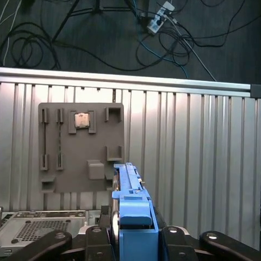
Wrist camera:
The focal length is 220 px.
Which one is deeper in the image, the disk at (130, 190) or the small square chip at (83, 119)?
The small square chip sits farther back.
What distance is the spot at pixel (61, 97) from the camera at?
Somewhere near 20.6 in.
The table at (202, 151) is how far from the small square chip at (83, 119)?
Straight line: 12.8 in.
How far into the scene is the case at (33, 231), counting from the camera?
Roughly 15.1 in.
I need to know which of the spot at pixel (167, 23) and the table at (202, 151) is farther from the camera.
It would be the spot at pixel (167, 23).
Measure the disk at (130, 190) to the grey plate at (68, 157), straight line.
15.8 in
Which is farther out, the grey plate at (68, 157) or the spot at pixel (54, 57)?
The spot at pixel (54, 57), by depth.
